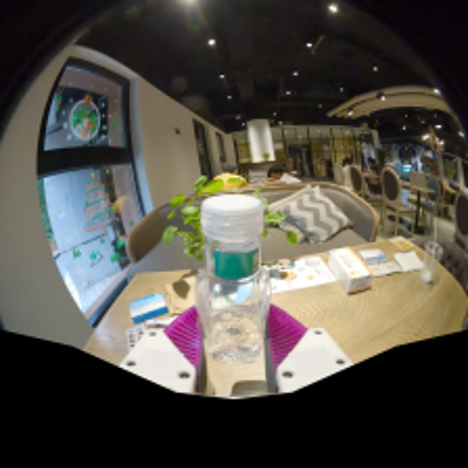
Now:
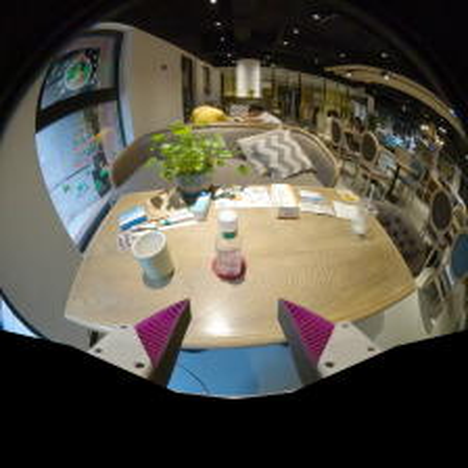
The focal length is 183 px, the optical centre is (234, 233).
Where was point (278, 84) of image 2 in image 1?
[289, 143]
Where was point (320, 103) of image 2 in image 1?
[330, 154]
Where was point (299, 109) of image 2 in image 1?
[313, 166]
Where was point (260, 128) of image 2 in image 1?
[287, 189]
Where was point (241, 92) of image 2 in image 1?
[256, 157]
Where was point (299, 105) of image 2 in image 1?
[312, 162]
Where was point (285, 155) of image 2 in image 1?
[320, 215]
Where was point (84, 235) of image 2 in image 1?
[99, 307]
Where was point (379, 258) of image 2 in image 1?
[448, 298]
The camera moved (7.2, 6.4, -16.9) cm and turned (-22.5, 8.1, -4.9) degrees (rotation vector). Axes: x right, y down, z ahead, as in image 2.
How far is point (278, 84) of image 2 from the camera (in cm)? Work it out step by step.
Same point in image 1: (289, 143)
Lens distortion: too large to triangulate
Depth ~ 418.2 cm
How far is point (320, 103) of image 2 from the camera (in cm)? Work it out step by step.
Same point in image 1: (330, 154)
Lens distortion: too large to triangulate
Depth ~ 435.0 cm
